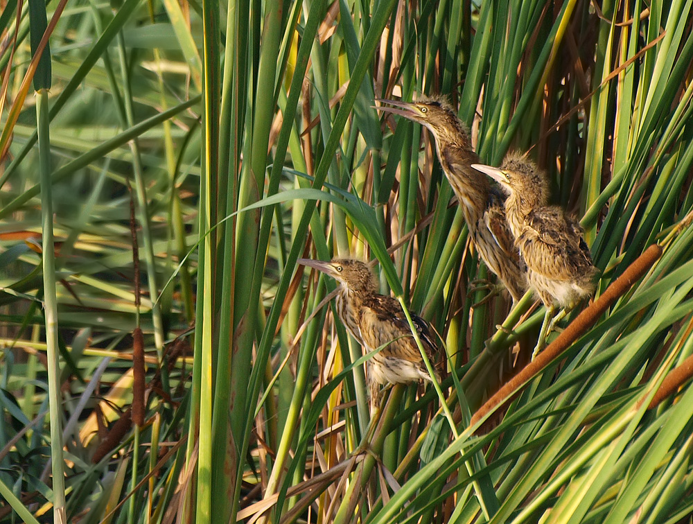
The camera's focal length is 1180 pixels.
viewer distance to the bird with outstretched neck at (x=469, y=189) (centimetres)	118.1
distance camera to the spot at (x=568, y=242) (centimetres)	107.4
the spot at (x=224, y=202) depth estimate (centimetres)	91.2
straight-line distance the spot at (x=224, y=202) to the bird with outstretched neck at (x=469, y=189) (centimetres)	34.7
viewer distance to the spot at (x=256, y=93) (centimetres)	91.1
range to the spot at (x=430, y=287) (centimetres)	106.7
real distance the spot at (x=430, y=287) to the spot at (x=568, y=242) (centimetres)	13.3
